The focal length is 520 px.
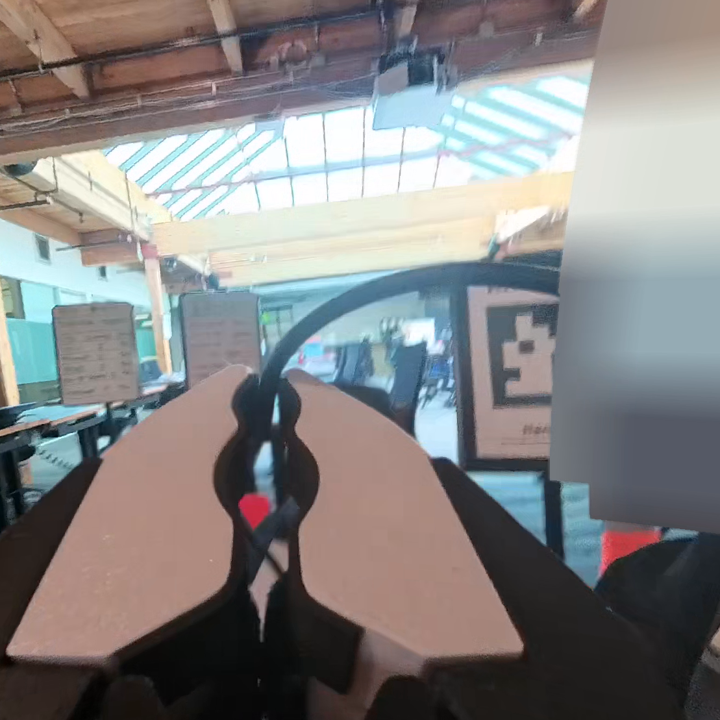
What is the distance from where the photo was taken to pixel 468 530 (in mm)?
82

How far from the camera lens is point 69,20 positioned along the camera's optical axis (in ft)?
11.899

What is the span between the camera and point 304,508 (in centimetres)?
9.7

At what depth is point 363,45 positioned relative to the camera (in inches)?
169.84

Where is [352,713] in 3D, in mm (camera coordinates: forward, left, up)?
(225, 5, -162)

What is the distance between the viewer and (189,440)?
9.4 centimetres

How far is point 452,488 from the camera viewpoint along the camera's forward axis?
0.294 ft

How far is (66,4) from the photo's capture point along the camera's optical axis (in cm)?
347.9

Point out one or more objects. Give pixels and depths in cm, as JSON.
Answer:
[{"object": "black-and-white square marker", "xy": [517, 361], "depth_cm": 74.8}, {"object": "smooth half-loop", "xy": [356, 291], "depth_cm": 12.5}]

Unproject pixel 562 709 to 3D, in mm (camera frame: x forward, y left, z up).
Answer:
(59, -22, -39)

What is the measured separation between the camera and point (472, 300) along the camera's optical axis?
787 mm
